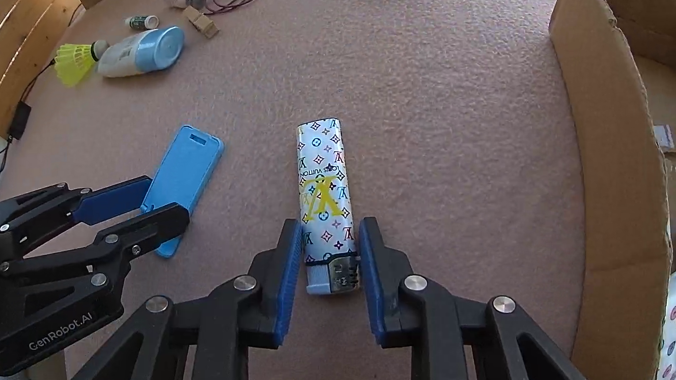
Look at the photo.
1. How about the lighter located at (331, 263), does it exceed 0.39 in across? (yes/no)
yes
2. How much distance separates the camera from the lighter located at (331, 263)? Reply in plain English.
The depth of the lighter located at (331, 263) is 115 mm.
